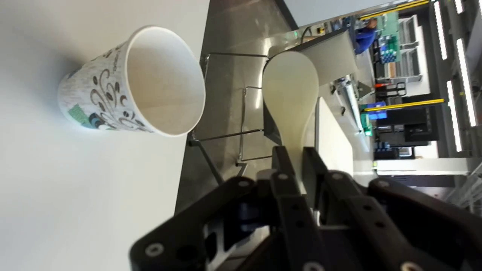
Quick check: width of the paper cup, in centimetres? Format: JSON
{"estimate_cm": 7.9}
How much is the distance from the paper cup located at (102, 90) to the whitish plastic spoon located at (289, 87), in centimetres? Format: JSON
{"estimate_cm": 13.9}
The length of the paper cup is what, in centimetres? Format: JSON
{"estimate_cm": 11.2}
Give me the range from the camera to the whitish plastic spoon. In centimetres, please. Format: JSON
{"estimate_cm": 18.4}
